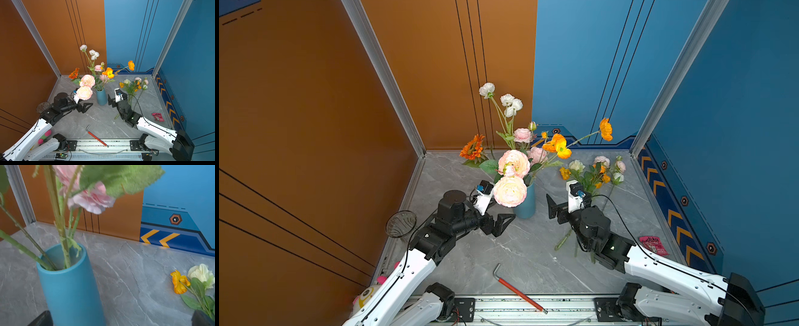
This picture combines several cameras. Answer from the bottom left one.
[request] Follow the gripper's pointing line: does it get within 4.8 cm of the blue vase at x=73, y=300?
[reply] nope
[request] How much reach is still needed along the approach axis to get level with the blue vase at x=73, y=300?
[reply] 8.5 cm
